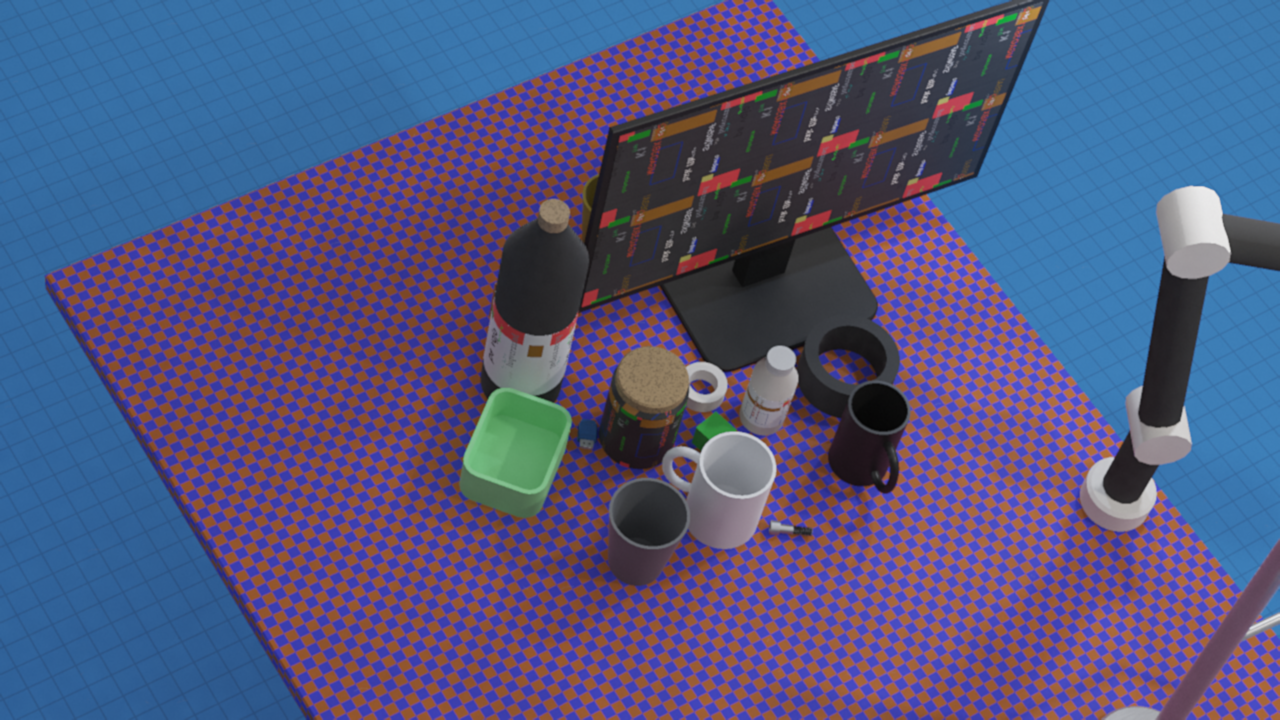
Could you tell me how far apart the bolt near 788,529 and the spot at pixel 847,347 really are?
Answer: 0.25 meters
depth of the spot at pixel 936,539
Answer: 2.91 meters
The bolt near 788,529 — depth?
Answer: 2.88 meters
